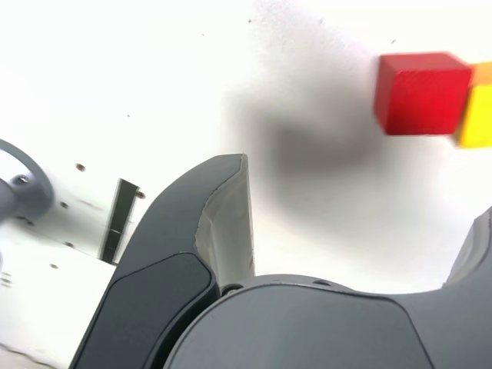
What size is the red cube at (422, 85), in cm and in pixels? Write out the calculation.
Physical span ≈ 4.9 cm
Endpoints: (422, 54), (423, 134)
Apparent span = √((423 - 422)² + (134 - 54)²) = 80 px
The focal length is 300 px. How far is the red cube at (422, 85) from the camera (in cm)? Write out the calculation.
Distance from the camera = focal length · physical span / apparent span = 300 · 4.9 / 80 = 18.4 cm
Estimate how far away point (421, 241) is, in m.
0.283
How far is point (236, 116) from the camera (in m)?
0.238
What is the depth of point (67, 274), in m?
0.415
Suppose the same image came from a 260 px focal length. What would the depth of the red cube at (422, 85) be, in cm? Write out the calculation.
Distance from the camera = focal length · physical span / apparent span = 260 · 4.9 / 80 = 15.9 cm
